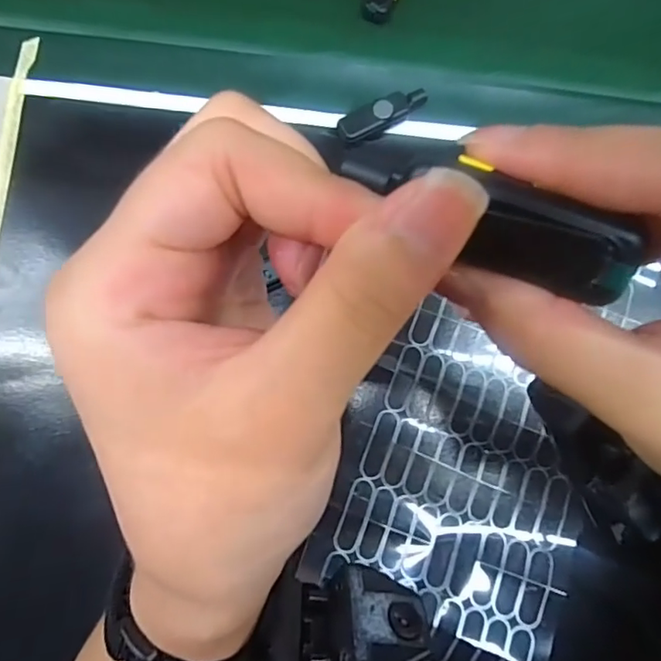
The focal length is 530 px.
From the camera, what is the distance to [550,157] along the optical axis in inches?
3.50

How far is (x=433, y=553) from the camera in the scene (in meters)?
0.302

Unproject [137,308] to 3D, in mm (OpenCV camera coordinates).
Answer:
(-32, -4, 90)

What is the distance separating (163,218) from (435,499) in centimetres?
26.5

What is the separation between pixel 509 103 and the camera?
33.1 cm

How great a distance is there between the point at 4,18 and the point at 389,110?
0.265 meters

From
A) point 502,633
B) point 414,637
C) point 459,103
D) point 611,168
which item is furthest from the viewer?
point 459,103

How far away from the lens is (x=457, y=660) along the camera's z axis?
29.6cm

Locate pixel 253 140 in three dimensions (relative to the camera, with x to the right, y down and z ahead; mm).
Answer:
(-13, -33, 90)

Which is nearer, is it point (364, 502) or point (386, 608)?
point (386, 608)

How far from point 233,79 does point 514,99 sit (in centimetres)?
18.0

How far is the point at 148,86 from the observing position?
0.327m

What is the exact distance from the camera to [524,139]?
91 millimetres

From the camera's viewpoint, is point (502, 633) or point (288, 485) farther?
point (502, 633)

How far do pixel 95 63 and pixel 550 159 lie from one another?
1.124 ft

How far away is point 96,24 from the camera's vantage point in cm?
34.9

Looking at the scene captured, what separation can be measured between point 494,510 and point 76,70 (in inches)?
14.64

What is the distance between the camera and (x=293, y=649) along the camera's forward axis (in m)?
0.159

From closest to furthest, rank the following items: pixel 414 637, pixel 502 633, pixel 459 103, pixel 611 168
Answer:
1. pixel 611 168
2. pixel 414 637
3. pixel 502 633
4. pixel 459 103

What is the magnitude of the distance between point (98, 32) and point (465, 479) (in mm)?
372

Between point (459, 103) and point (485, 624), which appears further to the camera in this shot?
point (459, 103)

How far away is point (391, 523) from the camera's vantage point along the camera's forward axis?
30.6 cm

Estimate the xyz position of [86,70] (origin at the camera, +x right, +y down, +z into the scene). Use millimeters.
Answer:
(-155, -166, 332)
